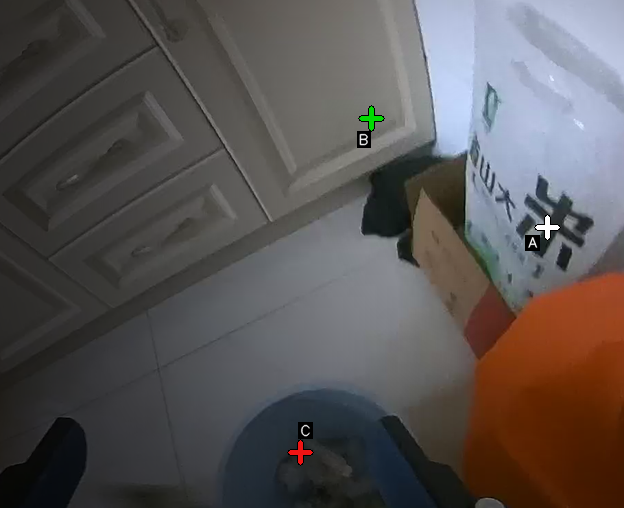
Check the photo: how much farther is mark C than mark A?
Around 18.9 cm.
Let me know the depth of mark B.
Around 80.8 cm.
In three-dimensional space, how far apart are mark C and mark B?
Around 62.1 cm.
